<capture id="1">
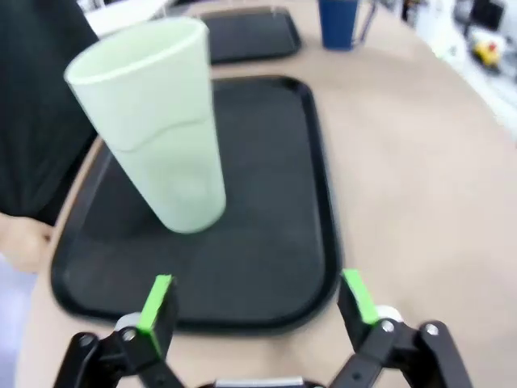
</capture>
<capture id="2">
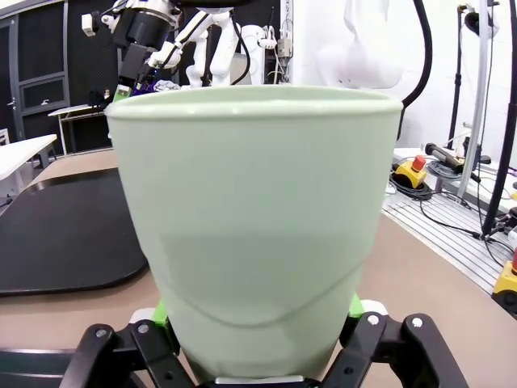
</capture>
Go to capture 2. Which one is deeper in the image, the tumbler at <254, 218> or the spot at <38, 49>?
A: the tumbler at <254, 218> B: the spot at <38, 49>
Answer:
B: the spot at <38, 49>
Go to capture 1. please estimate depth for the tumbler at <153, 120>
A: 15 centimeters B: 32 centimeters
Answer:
A: 15 centimeters
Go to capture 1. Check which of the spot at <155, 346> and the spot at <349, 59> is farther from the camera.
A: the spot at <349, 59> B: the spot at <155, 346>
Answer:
A: the spot at <349, 59>
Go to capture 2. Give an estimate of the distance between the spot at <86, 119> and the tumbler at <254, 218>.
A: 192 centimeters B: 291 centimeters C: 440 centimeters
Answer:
C: 440 centimeters
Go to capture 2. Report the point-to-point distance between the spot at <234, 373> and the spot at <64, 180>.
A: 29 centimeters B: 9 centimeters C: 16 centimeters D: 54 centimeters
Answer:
D: 54 centimeters
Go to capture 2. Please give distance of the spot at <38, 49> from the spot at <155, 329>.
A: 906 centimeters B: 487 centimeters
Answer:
B: 487 centimeters
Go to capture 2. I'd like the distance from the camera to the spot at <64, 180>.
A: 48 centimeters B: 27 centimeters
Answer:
A: 48 centimeters
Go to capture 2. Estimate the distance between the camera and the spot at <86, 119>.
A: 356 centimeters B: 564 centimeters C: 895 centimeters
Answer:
A: 356 centimeters
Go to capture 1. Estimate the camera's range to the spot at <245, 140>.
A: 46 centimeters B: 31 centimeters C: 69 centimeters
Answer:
B: 31 centimeters
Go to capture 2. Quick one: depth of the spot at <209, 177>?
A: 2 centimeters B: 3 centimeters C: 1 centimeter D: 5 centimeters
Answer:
D: 5 centimeters
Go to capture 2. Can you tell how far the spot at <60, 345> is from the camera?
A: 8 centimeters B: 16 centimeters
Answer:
B: 16 centimeters
